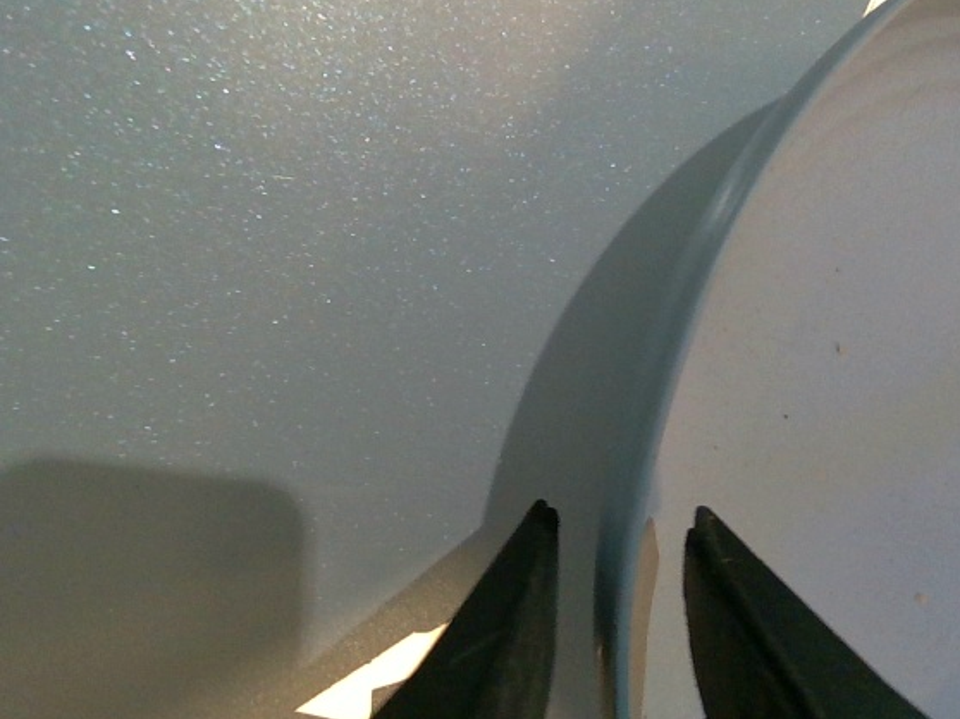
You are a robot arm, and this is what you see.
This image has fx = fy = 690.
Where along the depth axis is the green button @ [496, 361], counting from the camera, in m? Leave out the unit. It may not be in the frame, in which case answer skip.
skip

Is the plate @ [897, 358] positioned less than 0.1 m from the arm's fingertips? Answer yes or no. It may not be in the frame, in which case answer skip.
yes

